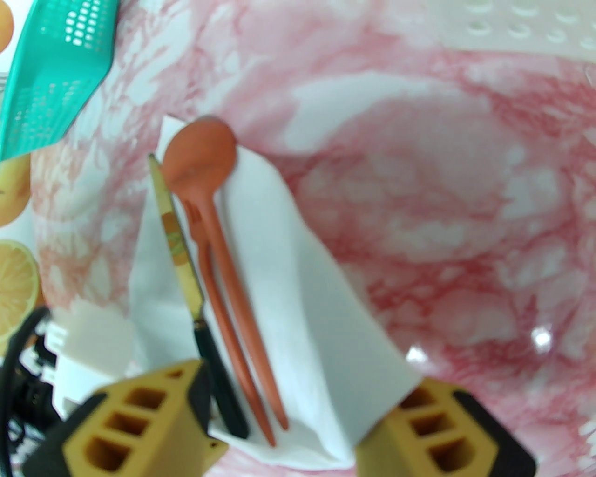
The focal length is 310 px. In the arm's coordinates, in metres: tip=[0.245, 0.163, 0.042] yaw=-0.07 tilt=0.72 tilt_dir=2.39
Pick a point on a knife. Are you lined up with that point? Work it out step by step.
Knife: at (234, 419)
Where the gripper would land if lowered straight down: (341, 335)
Offset right in the picture ≈ -0.062 m
Offset up in the picture ≈ -0.074 m
Picture right, in the arm's axes = (cos(yaw), sin(yaw)) = (cos(-0.07), sin(-0.07)) = (0.998, -0.070)
Picture up, in the arm's axes = (-sin(yaw), cos(yaw)) = (0.070, 0.998)
Move = offset right × picture right + offset up × picture up = -0.062 × (0.998, -0.070) + (-0.074) × (0.070, 0.998) = (-0.067, -0.070) m
Target = tip + move = (0.245, 0.163) + (-0.067, -0.070) = (0.178, 0.093) m
Distance to move = √((-0.067)² + (-0.070)²) = 0.097 m
Lined up (within 0.02 m)? 0.097 ≥ 0.02, so no
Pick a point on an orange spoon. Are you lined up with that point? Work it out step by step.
Orange spoon: at (199, 160)
Where the gripper would land if lowered straight down: (341, 335)
Offset right in the picture ≈ -0.065 m
Offset up in the picture ≈ 0.077 m
Picture right, in the arm's axes = (cos(yaw), sin(yaw)) = (cos(-0.07), sin(-0.07)) = (0.998, -0.070)
Picture up, in the arm's axes = (-sin(yaw), cos(yaw)) = (0.070, 0.998)
Move = offset right × picture right + offset up × picture up = -0.065 × (0.998, -0.070) + 0.077 × (0.070, 0.998) = (-0.059, 0.081) m
Target = tip + move = (0.245, 0.163) + (-0.059, 0.081) = (0.186, 0.244) m
Distance to move = √((-0.059)² + 0.081²) = 0.100 m
Lined up (within 0.02 m)? 0.100 ≥ 0.02, so no
